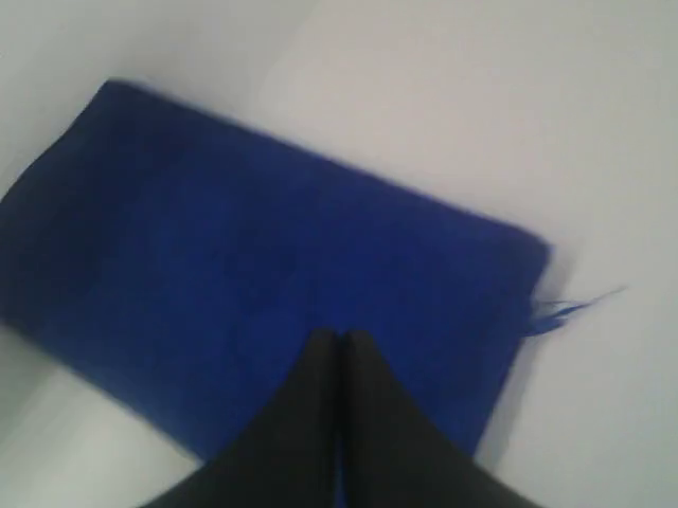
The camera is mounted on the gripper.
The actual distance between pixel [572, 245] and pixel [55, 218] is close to 29.3 cm.
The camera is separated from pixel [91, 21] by 38.6 cm.
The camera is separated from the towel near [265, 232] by 28.8 cm.
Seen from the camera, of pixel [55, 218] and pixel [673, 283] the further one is pixel [55, 218].
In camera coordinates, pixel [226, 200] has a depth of 30.0 cm.
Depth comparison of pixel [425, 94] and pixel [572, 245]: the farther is pixel [425, 94].
